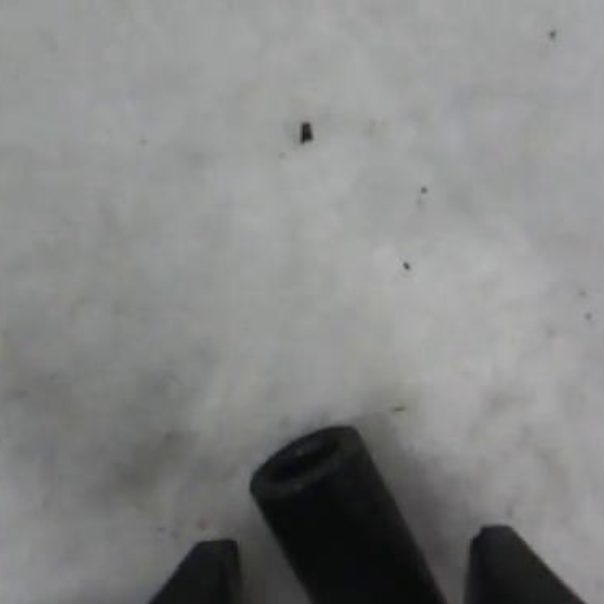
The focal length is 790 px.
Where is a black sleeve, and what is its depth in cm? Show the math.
Pixel: (352, 552)
Edge pixels: (302, 583), (409, 526)
Span in the image = √((409 - 302)² + (583 - 526)²) = 121 px
Physical span ≈ 1.8 cm
Distance = focal length · physical span / span in the image = 790 · 1.8 / 121 = 11.8 cm
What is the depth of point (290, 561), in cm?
11.7
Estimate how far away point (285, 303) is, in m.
0.120
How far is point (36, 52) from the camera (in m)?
0.108
